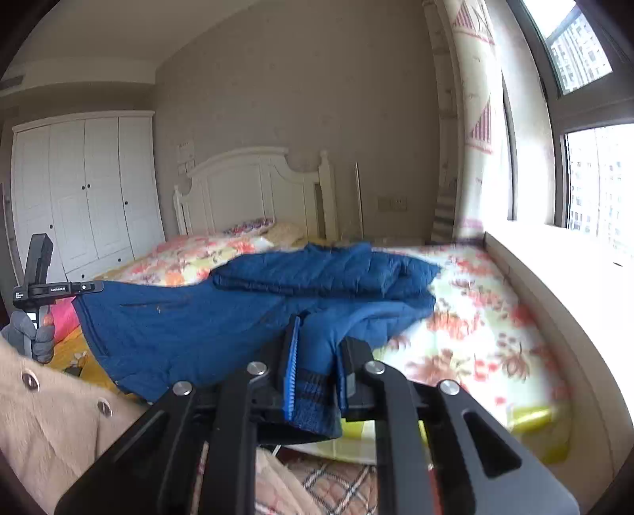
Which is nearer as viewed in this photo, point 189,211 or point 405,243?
point 405,243

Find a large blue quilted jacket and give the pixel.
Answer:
(222, 317)

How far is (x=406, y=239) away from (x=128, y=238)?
2.422m

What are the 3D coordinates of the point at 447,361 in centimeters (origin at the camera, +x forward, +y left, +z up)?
(26.4, -16.9, -12.9)

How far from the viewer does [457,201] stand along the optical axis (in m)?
0.629

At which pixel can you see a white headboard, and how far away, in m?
(253, 185), 1.615 m

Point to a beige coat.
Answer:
[59,427]

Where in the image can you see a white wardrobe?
[79,190]

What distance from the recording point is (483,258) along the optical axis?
55.6 cm

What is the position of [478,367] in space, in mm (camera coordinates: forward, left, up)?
(236, -204, -134)

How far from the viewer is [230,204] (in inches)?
68.72

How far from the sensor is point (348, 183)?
1.394 metres

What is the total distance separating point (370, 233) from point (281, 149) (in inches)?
30.90

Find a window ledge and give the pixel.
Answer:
(555,269)

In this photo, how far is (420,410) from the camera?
0.215 ft

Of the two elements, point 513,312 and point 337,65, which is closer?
point 513,312

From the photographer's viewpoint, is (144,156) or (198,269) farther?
(144,156)

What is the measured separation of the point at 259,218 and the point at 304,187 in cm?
37.8

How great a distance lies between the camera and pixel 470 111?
1.530 feet

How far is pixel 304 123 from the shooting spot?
1.373 meters

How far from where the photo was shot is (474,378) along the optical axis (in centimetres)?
22.2

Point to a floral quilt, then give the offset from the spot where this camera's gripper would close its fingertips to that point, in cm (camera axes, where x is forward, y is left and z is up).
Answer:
(475, 317), offset (20.7, -26.3, -5.7)

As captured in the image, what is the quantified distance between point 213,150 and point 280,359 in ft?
6.666
